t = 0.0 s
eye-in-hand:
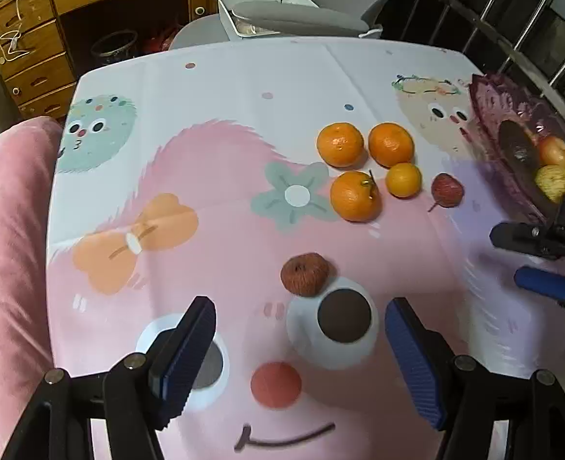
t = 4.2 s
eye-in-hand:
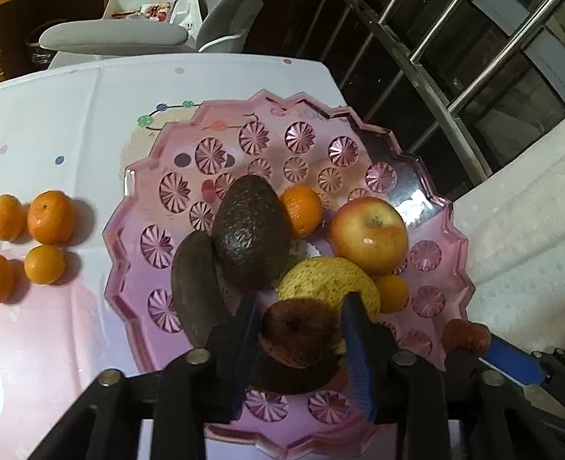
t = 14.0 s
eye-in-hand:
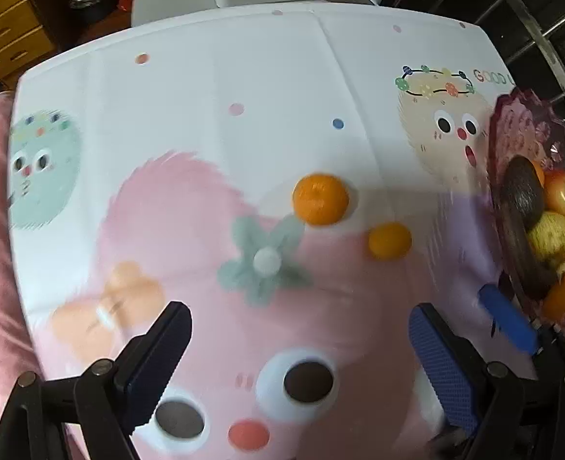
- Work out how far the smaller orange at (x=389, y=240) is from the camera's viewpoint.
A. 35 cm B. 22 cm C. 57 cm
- B.
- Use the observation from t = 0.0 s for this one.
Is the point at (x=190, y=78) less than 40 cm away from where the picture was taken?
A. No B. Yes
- B.
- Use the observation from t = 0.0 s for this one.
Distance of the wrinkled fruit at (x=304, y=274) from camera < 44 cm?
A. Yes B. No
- A.
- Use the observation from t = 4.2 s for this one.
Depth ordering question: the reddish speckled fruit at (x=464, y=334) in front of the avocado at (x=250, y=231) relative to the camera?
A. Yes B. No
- A.
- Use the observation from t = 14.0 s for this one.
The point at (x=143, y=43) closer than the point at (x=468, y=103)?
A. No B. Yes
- B.
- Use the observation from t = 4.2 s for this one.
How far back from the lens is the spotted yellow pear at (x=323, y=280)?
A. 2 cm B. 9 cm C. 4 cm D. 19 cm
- D.
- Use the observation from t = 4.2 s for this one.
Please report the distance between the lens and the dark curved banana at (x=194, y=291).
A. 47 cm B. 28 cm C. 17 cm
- C.
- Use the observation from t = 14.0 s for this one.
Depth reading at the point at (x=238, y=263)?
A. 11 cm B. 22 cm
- B.
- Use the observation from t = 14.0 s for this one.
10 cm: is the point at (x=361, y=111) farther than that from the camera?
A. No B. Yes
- B.
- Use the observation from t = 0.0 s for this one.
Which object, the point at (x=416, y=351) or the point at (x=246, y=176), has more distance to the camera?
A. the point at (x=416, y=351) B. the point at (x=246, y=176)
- B.
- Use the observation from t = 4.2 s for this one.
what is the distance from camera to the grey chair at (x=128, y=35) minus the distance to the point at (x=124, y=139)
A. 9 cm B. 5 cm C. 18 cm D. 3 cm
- B.
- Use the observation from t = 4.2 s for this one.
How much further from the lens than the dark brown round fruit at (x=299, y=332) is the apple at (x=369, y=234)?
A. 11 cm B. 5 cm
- A.
